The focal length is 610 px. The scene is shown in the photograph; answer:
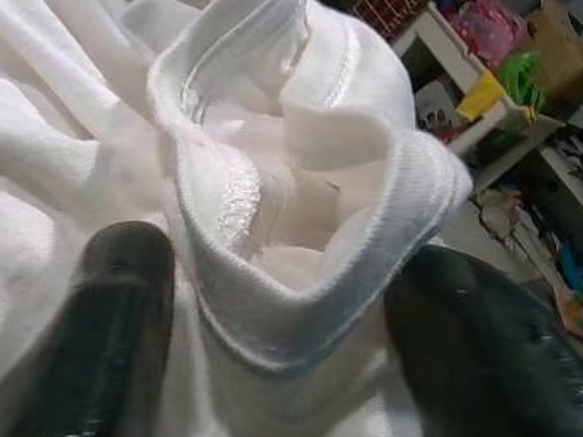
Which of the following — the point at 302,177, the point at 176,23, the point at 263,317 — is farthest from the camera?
the point at 176,23

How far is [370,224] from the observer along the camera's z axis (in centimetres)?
8.4

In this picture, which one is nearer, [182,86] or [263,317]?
[263,317]

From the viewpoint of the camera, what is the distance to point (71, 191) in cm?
11.5

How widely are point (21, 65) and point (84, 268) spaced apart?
0.07 m

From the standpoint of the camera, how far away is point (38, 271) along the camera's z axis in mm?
102

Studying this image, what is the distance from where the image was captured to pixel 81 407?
0.194 ft

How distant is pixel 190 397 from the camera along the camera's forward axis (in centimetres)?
9.4

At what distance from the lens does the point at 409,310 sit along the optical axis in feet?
0.29

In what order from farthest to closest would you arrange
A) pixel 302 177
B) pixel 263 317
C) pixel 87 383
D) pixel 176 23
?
pixel 176 23 → pixel 302 177 → pixel 263 317 → pixel 87 383

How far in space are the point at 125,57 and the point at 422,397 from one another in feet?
0.32

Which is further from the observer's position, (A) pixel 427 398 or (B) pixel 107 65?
(B) pixel 107 65

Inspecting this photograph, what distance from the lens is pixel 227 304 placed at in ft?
0.28

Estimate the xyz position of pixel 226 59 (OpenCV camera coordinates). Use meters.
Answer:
(-0.015, -0.036, 0.137)

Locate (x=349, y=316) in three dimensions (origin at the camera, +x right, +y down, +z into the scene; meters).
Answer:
(0.008, 0.014, 0.087)

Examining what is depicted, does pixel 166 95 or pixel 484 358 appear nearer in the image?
pixel 484 358

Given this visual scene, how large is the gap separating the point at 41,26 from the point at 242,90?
0.05 m

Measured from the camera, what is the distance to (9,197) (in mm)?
110

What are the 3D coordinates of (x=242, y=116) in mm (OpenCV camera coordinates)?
(-11, -23, 137)

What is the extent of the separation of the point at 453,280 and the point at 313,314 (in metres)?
0.02

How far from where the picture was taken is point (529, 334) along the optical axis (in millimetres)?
73

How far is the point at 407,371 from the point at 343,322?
0.02 metres
